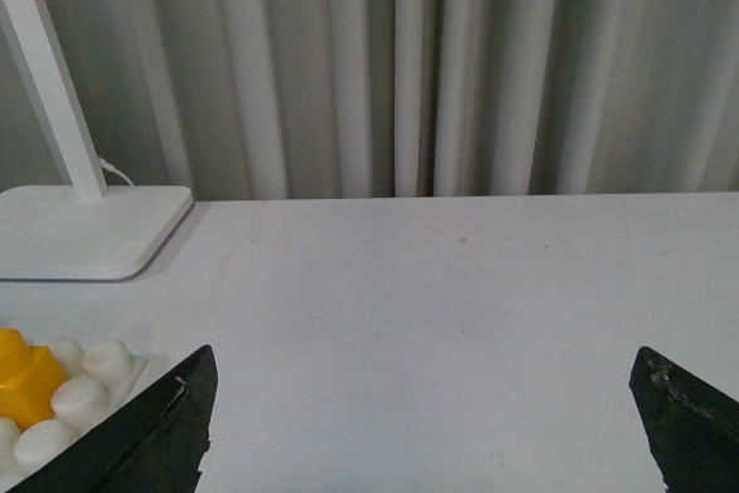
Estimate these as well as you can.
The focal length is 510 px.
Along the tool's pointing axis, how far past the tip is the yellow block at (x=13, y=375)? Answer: 111 millimeters
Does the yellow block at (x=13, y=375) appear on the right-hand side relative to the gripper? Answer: no
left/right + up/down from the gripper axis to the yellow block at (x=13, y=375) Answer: 192 millimeters to the left, 116 millimeters down
